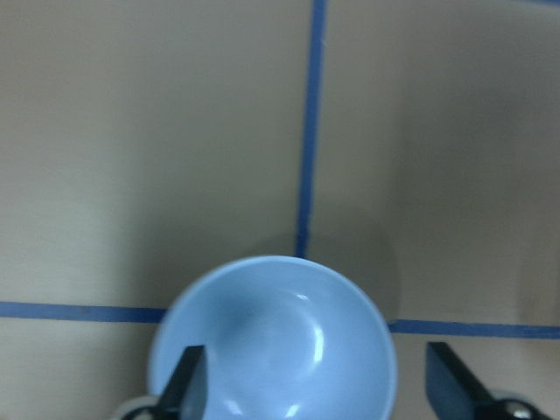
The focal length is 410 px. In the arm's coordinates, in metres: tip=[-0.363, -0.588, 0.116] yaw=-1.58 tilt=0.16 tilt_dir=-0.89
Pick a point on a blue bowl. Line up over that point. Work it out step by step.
Blue bowl: at (298, 343)
Going straight down, the gripper lands at: (282, 295)
Offset right in the picture ≈ 0.011 m
Offset up in the picture ≈ -0.034 m
Picture right, in the arm's axes = (cos(yaw), sin(yaw)) = (cos(-1.58), sin(-1.58)) = (-0.009, -1.000)
Picture up, in the arm's axes = (-sin(yaw), cos(yaw)) = (1.000, -0.009)
Move = offset right * picture right + offset up * picture up = 0.011 * (-0.009, -1.000) + (-0.034) * (1.000, -0.009) = (-0.034, -0.011) m
Goal = tip + move = (-0.363, -0.588) + (-0.034, -0.011) = (-0.397, -0.599) m
Distance to move = sqrt((-0.034)^2 + (-0.011)^2) = 0.036 m
Lined up before the move (within 0.02 m)? 0.036 >= 0.02, so no
